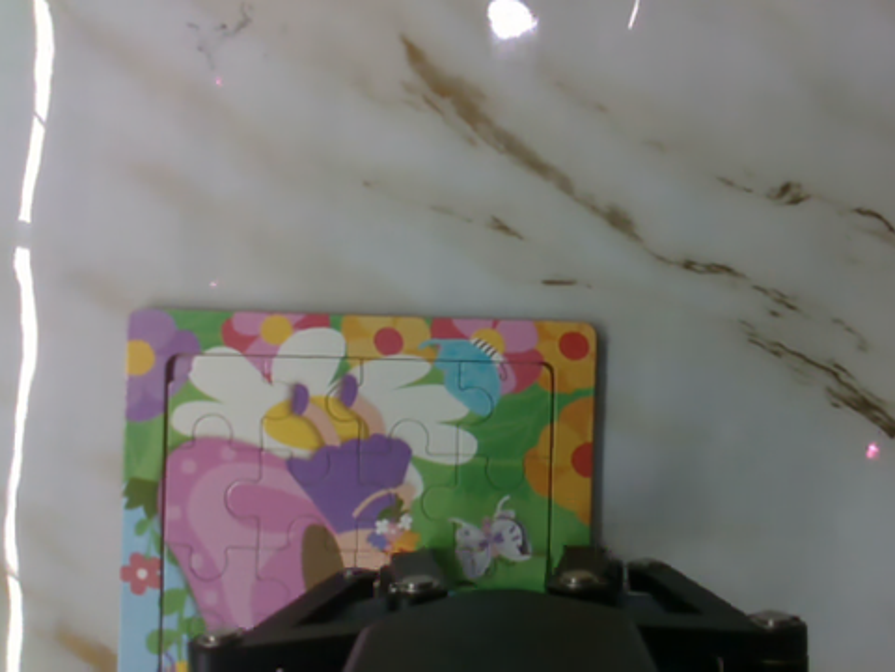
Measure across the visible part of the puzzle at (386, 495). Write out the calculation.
True span ≈ 14.7 cm
Opposite edges: (124, 489), (590, 500)
Apparent span = √((590 − 124)² + (500 − 489)²) = 466 px
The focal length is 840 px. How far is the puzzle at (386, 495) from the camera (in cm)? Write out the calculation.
Distance from the camera = focal length × true span ÷ apparent span = 840 × 14.7 ÷ 466 = 26.5 cm
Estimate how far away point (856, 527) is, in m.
0.266
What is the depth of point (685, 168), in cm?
26.7
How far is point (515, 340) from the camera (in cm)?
26.3
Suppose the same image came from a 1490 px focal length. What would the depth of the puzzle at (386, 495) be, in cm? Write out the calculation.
Distance from the camera = focal length × true span ÷ apparent span = 1490 × 14.7 ÷ 466 = 47.0 cm
